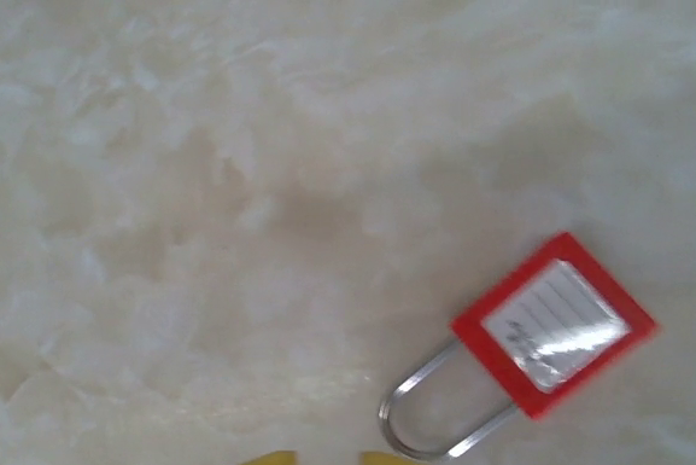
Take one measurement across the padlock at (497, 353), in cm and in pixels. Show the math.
Real size ≈ 3.8 cm
Edge pixels: (463, 312), (546, 411)
Apparent size = √((546 - 463)² + (411 - 312)²) = 129 px
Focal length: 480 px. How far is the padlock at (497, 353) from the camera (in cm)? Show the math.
Depth = focal length × real size / apparent size = 480 × 3.8 / 129 = 14.1 cm
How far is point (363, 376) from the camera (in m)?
0.175
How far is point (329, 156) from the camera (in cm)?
17.8
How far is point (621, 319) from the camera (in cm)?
13.5
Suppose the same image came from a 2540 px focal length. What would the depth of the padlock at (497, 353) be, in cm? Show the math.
Depth = focal length × real size / apparent size = 2540 × 3.8 / 129 = 74.8 cm
